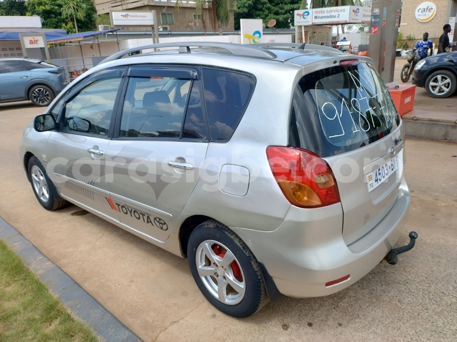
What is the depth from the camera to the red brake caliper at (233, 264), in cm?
206.2
